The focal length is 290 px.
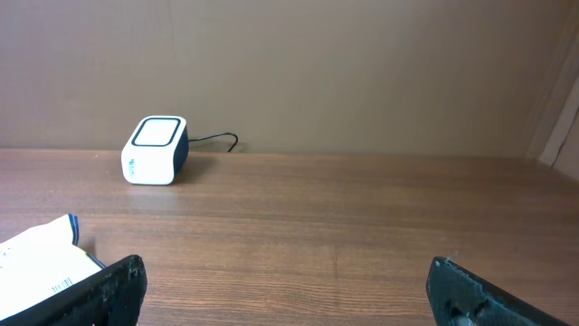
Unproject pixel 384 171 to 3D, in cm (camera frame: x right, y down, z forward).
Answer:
(18.9, 1.9, 56.4)

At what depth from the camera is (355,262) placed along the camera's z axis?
1.147 ft

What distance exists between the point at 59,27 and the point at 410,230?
0.708 meters

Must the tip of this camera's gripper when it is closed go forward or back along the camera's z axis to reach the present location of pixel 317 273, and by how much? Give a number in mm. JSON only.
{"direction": "forward", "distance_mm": 239}

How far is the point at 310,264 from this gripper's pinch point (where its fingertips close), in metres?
0.265

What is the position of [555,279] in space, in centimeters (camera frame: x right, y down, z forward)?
(30.7, 13.4, 33.2)

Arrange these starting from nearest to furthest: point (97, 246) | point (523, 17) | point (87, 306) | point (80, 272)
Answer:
1. point (87, 306)
2. point (80, 272)
3. point (97, 246)
4. point (523, 17)

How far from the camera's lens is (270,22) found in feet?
1.762

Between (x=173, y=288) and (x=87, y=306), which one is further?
(x=173, y=288)

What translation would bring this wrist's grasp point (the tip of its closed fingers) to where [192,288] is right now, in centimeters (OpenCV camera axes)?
(-10.0, 10.0, 21.6)

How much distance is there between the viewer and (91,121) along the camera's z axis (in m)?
0.624

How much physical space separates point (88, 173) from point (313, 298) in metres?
0.473

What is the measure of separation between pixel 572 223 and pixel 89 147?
89.7cm

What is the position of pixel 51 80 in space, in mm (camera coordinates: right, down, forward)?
(-478, -166, 589)

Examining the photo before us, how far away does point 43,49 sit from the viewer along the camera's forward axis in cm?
56.4

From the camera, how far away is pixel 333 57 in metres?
0.561

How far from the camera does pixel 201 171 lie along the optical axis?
21.65 inches

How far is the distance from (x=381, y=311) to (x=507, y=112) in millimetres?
537

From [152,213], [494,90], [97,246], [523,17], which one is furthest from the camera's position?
[494,90]

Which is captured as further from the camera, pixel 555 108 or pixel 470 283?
pixel 555 108

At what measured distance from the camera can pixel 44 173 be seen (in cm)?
53.4

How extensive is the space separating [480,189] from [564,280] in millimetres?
201

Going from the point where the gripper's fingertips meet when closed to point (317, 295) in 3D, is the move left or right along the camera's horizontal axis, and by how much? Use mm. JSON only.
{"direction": "right", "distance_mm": 33}

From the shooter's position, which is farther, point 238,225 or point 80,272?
point 238,225

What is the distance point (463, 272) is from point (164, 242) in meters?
0.367

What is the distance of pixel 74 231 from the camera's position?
34.1 centimetres

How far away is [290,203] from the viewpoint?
460mm
